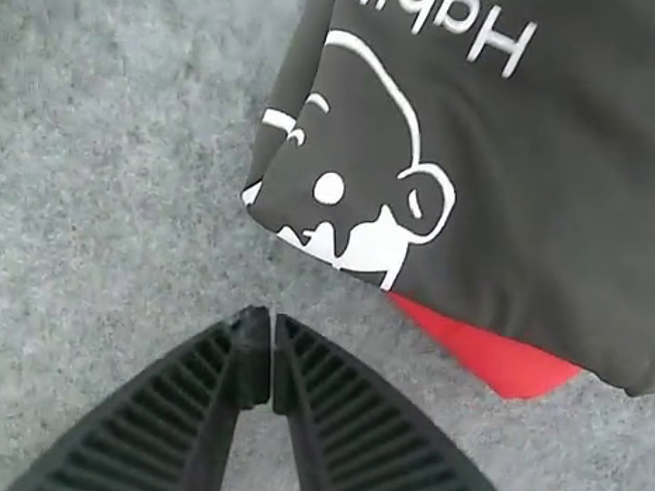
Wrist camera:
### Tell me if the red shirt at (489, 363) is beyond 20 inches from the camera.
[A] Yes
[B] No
B

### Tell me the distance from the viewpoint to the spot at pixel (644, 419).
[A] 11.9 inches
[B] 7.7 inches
A

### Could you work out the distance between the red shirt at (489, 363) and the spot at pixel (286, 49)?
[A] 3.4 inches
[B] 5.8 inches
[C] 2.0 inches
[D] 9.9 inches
B

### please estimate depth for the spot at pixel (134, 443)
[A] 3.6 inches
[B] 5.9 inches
A

